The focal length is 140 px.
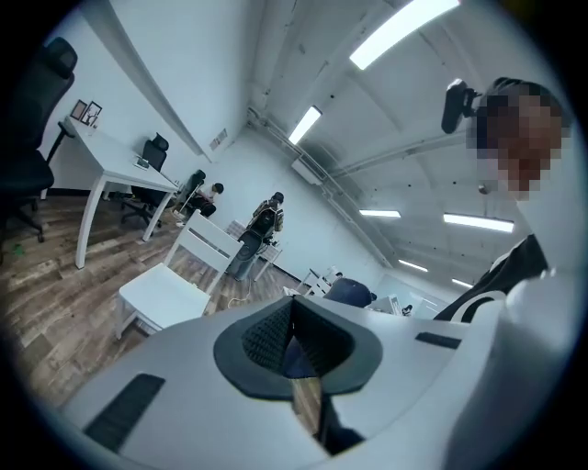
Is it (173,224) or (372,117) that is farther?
(173,224)

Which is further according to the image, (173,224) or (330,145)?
(330,145)

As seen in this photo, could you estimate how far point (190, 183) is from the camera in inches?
116.35

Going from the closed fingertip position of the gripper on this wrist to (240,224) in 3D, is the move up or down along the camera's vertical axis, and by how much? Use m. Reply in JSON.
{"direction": "up", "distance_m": 0.179}

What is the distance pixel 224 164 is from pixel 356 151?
344.5 centimetres

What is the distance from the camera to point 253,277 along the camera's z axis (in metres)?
2.613

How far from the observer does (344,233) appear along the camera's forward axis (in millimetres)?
4949

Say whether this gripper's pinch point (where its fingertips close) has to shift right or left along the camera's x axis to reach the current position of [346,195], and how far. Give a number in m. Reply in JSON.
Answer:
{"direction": "right", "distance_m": 1.463}

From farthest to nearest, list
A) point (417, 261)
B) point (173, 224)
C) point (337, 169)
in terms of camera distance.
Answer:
point (417, 261), point (337, 169), point (173, 224)

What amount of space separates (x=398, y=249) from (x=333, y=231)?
10.288 feet

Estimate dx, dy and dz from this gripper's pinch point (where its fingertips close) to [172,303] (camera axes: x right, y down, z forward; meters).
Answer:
(-0.611, 0.309, 0.415)

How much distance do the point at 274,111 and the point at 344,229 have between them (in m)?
4.272

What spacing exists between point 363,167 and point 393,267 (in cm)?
494.5

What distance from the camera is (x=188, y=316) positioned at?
0.540m

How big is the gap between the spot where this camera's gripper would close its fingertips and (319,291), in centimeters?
198.5

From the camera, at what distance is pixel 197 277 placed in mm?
1429

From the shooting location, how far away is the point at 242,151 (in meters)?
3.601

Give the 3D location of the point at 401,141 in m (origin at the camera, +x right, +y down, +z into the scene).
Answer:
(1.872, -1.550, 1.762)

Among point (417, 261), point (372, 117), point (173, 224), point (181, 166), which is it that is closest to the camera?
point (372, 117)

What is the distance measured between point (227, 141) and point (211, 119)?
126.0cm

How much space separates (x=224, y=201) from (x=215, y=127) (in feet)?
6.384

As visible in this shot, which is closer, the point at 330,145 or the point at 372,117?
the point at 372,117

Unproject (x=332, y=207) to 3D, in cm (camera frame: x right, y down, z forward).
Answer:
(139.8, -86.8, 467.1)

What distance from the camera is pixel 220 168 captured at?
11.445 ft

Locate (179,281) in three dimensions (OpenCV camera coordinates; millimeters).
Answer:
(-693, 307, 693)

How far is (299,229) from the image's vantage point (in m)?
4.408

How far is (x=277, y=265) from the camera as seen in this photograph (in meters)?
4.355
